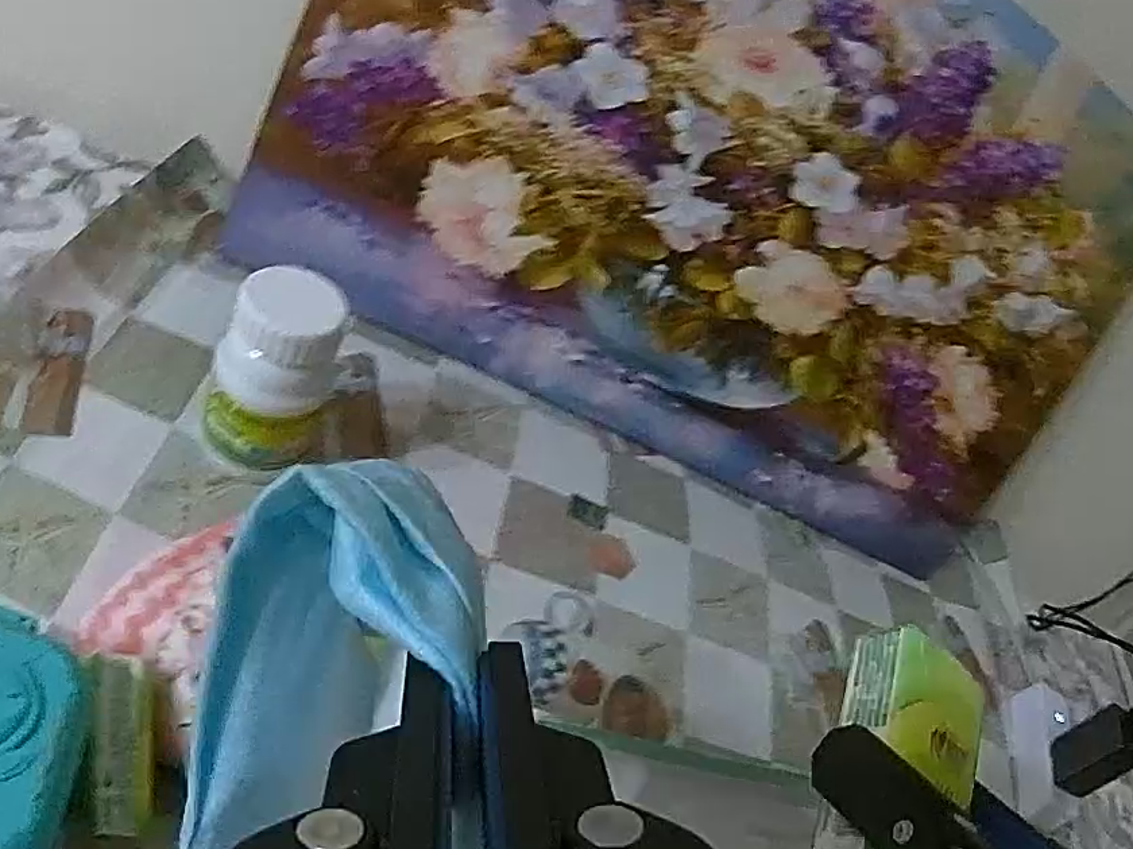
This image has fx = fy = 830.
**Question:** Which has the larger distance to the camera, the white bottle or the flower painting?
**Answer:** flower painting

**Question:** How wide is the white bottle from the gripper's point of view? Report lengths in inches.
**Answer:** 2.2

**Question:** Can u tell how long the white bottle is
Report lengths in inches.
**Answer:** 3.9

